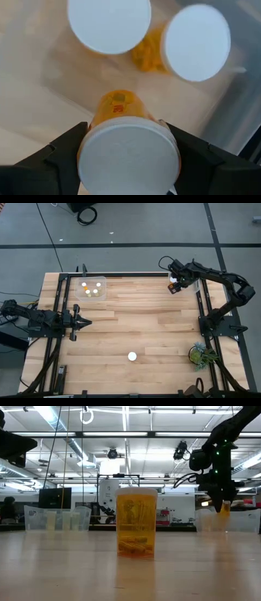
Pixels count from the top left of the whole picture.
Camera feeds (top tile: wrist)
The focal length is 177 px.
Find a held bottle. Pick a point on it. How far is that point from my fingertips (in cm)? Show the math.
Where the fingertips would meet: pixel (126, 127), depth ≈ 10.9 cm
Held bottle: pixel (127, 149), depth ≈ 7.1 cm
Forward = object depth − fingertip depth = 7.1 − 10.9 = -3.8 cm
Right of the fingertips ≈ -0.3 cm
Down from the fingertips ≈ 0.2 cm
Distance = √(forward² + right² + down²) = √((-3.8)² + (-0.3)² + 0.2²) = 3.8 cm
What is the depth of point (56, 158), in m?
0.062
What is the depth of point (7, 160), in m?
0.169
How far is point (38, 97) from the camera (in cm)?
16.4
